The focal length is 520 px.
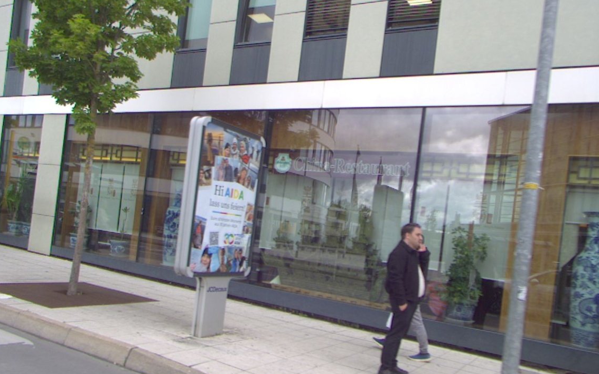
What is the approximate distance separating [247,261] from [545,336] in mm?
4246

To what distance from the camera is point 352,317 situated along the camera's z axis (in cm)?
839

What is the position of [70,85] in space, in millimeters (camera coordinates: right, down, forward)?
(-3649, -1546, 8451)

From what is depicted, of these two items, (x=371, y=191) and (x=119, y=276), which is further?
(x=119, y=276)

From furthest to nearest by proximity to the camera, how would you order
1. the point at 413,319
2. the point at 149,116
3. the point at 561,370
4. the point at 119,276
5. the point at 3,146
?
the point at 3,146, the point at 149,116, the point at 119,276, the point at 561,370, the point at 413,319

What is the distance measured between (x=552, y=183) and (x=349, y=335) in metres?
3.57

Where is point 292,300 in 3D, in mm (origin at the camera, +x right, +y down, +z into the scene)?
(-117, 1917, 8979)

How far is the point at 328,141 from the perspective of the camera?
9355 mm

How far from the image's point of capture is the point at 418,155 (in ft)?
27.1

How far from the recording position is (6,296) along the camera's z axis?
23.7 feet

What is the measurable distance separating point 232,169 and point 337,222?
3220mm

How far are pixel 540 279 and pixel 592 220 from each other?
1.03 m

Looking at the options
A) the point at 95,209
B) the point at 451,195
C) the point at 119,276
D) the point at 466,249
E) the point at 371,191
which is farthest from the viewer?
the point at 95,209

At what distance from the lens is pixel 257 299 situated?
9.39 m

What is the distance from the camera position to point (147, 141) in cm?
1170

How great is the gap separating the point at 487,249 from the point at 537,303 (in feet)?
3.48

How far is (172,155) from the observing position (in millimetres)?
11524

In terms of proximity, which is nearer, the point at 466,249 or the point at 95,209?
the point at 466,249

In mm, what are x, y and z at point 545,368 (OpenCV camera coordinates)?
(3375, 2409, 6988)

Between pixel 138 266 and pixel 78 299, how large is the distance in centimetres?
333

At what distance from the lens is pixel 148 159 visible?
1150 centimetres

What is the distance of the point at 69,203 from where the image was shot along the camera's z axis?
13.0 meters

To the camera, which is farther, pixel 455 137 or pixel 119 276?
pixel 119 276
